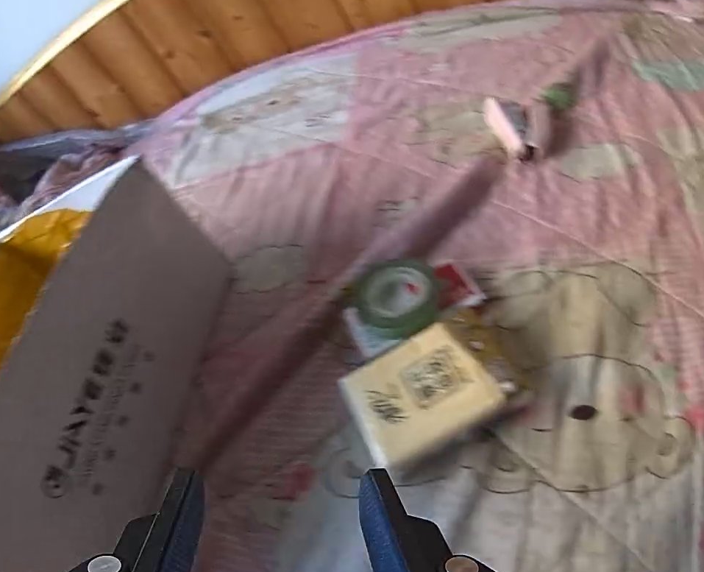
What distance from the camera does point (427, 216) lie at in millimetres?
286

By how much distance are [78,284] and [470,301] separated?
206 mm

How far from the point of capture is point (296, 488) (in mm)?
213

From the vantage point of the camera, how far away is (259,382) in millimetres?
259

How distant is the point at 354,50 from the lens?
1.763ft

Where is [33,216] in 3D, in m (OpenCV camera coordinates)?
(-0.258, -0.070, 0.308)

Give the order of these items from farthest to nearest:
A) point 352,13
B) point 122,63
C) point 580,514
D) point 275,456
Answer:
1. point 122,63
2. point 352,13
3. point 275,456
4. point 580,514

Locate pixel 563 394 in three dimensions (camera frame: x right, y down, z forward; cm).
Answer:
(10.3, 4.7, 19.6)

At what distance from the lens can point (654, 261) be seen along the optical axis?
0.220m

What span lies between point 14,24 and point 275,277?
0.678 m

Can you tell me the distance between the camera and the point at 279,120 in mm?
490

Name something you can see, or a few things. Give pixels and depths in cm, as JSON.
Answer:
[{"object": "cream box", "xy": [424, 394], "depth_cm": 19.7}, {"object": "quilt", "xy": [649, 463], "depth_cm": 15.9}]

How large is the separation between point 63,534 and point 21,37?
0.770m

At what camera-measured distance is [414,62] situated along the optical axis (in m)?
0.469

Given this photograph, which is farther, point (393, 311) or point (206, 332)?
point (206, 332)

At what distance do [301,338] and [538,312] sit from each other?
13.7cm

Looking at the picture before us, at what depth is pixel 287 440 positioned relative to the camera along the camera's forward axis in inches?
9.19

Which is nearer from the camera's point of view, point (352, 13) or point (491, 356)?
point (491, 356)
